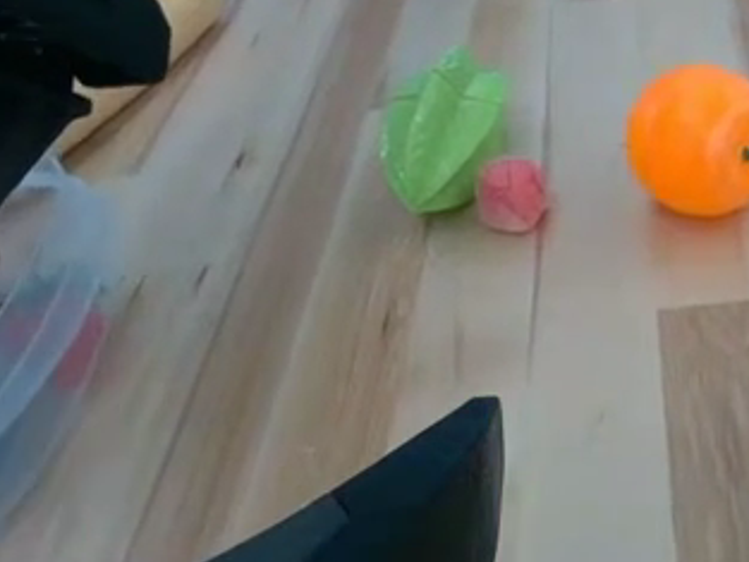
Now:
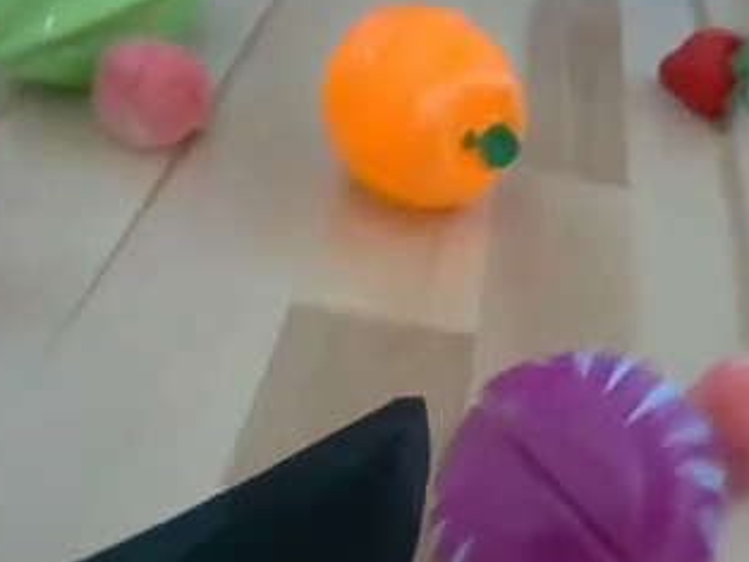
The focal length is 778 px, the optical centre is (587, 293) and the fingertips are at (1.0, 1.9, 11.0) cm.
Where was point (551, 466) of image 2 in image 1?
out of view
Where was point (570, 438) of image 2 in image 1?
out of view
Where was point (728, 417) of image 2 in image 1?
out of view
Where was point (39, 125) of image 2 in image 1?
[450, 238]
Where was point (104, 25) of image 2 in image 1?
[470, 158]
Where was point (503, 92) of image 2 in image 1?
out of view
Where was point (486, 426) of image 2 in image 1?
out of view
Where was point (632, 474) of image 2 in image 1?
out of view
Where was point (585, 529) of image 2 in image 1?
out of view
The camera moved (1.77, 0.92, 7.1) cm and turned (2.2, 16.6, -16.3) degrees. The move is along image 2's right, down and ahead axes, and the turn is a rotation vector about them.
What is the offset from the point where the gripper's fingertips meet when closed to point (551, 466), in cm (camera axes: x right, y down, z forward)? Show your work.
Match in image 1: out of view, so can't triangulate
Depth by eye ≈ 12.9 cm
Right of the camera = (x - centre x) × depth / focal length = (551 - 587) × 12.9 / 778 = -0.6 cm
Down from the camera = (y - centre y) × depth / focal length = (466 - 293) × 12.9 / 778 = 2.9 cm
From the fingertips = (right, down, depth) - fingertips = (-0.6, 2.9, 12.9) - (1.0, 1.9, 11.0) = (-1.6, 1.0, 1.9) cm
Would the fingertips close on that exact spot? maybe
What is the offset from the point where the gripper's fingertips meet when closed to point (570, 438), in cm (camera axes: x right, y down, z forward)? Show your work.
Match in image 1: out of view, so can't triangulate
Depth by eye ≈ 13.1 cm
Right of the camera = (x - centre x) × depth / focal length = (570 - 587) × 13.1 / 778 = -0.3 cm
Down from the camera = (y - centre y) × depth / focal length = (438 - 293) × 13.1 / 778 = 2.4 cm
From the fingertips = (right, down, depth) - fingertips = (-0.3, 2.4, 13.1) - (1.0, 1.9, 11.0) = (-1.3, 0.5, 2.1) cm
Would the fingertips close on that exact spot? no
